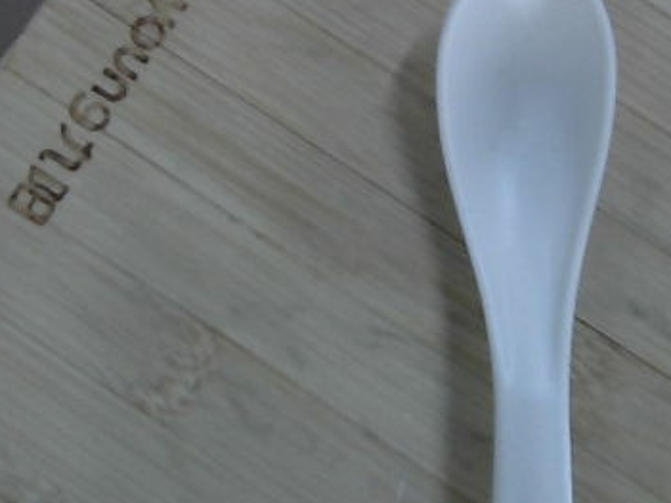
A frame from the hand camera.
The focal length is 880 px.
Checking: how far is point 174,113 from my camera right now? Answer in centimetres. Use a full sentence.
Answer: Measured from the camera, point 174,113 is 19.3 cm away.
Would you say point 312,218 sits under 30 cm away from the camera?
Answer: Yes
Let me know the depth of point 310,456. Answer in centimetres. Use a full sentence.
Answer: Relative to the camera, point 310,456 sits at a depth of 19.1 cm.
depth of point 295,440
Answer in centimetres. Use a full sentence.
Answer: Measured from the camera, point 295,440 is 19.1 cm away.
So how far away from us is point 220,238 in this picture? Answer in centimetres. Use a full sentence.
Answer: Looking through the camera, point 220,238 is about 19.3 cm away.
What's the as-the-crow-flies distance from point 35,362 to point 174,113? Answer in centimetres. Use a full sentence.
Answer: The estimated distance from point 174,113 to point 35,362 is 6.1 cm.
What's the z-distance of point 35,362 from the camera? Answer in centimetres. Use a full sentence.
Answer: In camera coordinates, point 35,362 has a depth of 19.4 cm.
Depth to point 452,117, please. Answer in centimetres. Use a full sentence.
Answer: The depth of point 452,117 is 17.7 cm.
